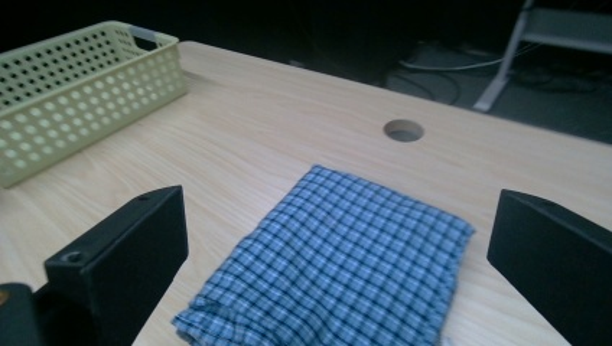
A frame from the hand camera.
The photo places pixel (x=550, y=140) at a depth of 36.0 centimetres.
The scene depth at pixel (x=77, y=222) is 32.4 centimetres.
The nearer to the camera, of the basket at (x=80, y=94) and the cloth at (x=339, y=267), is the cloth.
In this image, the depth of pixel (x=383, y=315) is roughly 21.4 centimetres.
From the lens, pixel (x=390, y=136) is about 39.0 centimetres away.
